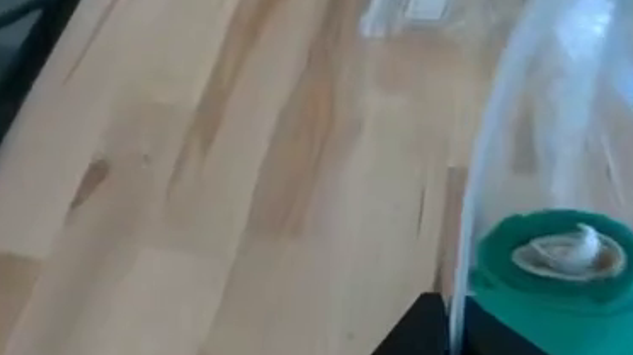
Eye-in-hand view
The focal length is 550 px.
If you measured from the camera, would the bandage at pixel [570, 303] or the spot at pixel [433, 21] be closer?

the bandage at pixel [570, 303]

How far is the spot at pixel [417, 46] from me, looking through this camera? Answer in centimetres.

30.1 centimetres

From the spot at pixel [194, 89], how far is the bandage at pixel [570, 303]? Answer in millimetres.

240 millimetres

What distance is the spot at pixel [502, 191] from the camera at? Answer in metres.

0.245 metres

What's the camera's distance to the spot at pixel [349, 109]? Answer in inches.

11.3 inches

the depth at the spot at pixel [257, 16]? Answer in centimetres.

33.2 centimetres

